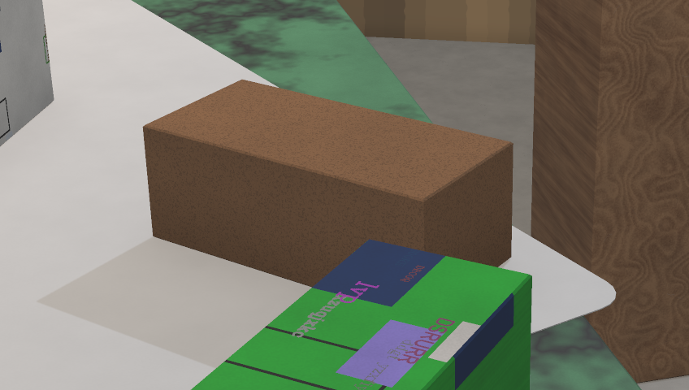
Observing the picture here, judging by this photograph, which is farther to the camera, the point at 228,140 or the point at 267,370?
the point at 228,140

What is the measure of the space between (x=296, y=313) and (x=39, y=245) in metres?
0.258

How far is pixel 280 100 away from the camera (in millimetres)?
714

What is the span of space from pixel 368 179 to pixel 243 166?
0.064 metres

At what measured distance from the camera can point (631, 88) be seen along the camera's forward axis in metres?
1.952

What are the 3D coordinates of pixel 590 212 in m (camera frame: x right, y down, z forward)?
(0.329, 0.023, 2.026)

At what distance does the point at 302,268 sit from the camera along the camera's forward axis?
66.3 cm

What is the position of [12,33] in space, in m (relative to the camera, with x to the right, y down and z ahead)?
(-0.181, -0.088, 0.825)

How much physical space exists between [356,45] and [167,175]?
0.292 meters

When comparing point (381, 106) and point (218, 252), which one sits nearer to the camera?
point (218, 252)

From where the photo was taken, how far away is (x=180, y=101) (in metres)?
0.877

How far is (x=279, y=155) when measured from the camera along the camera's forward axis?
2.146 feet

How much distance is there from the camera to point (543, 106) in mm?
2159

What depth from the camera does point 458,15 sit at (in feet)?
11.474

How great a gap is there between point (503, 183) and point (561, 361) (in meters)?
0.094

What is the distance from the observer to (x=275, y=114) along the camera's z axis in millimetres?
697

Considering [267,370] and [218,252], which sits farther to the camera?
[218,252]

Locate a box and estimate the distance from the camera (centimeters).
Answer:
(322,183), 63.8 centimeters
